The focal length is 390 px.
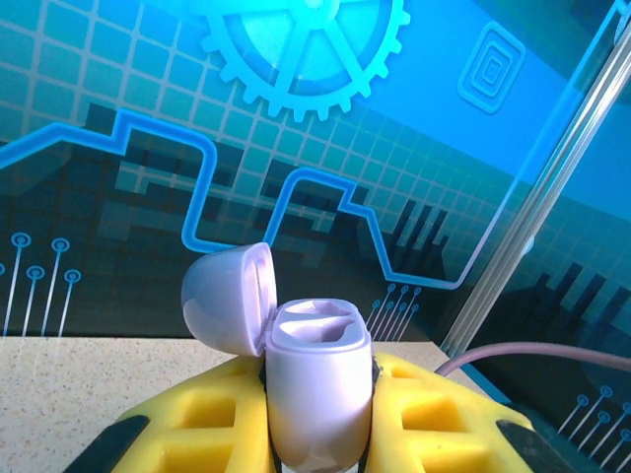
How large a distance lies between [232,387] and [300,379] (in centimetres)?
1.5

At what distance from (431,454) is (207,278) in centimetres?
4.6

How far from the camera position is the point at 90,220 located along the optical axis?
44.2 centimetres

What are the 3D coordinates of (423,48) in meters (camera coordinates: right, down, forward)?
(0.154, -0.267, 0.543)

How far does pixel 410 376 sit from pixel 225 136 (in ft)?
1.453

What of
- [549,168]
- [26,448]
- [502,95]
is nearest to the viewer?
[26,448]

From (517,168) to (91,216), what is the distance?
0.731 meters

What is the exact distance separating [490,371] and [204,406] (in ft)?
2.964

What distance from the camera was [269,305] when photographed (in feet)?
0.273

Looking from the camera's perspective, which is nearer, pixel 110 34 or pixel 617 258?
pixel 110 34

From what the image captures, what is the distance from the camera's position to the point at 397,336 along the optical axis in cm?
81.1

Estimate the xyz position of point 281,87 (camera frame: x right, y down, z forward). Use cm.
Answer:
(-4.2, -18.6, 47.8)

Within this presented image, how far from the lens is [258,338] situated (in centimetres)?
7.3

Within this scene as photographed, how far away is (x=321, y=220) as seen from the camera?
593mm

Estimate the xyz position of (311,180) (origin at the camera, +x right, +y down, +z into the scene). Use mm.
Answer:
(-6, -79, 555)

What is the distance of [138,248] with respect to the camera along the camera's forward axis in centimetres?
48.2

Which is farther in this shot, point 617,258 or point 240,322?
point 617,258

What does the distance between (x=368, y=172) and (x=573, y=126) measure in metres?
0.463

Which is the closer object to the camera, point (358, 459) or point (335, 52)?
point (358, 459)

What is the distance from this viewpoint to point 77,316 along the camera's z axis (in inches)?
19.01

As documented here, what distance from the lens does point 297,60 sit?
47.2 cm

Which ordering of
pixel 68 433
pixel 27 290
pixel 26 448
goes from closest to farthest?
1. pixel 26 448
2. pixel 68 433
3. pixel 27 290

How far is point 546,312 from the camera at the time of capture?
2.483 ft
